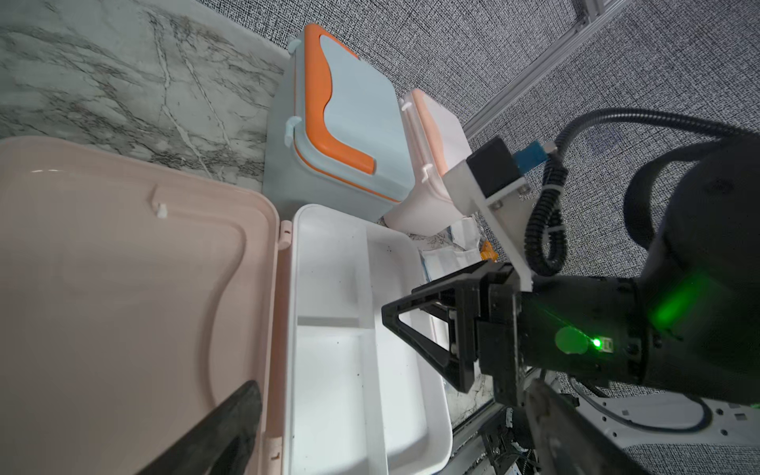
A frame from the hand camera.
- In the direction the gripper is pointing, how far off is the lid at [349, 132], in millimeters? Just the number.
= 245
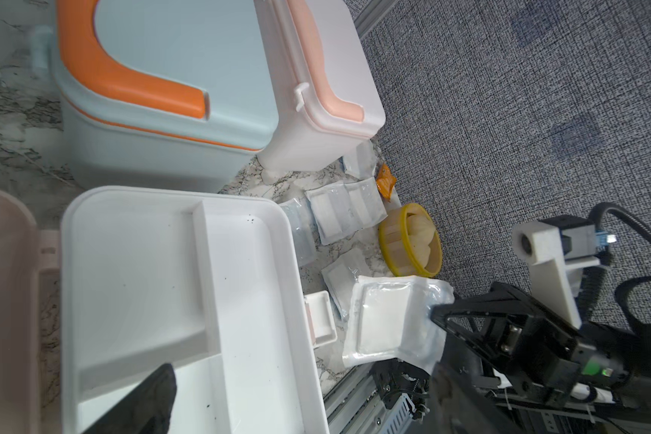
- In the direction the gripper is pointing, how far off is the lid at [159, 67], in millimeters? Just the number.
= 131
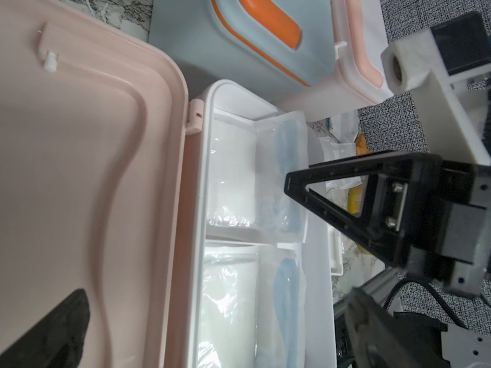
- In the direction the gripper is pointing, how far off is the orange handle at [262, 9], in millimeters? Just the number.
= 160
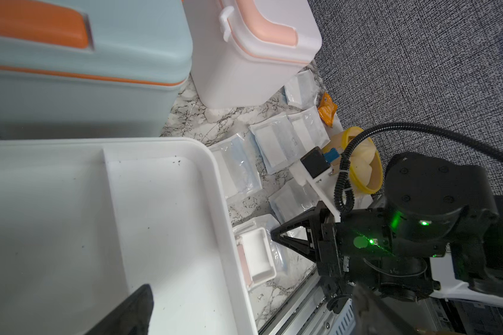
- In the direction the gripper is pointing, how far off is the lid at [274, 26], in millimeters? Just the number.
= 217
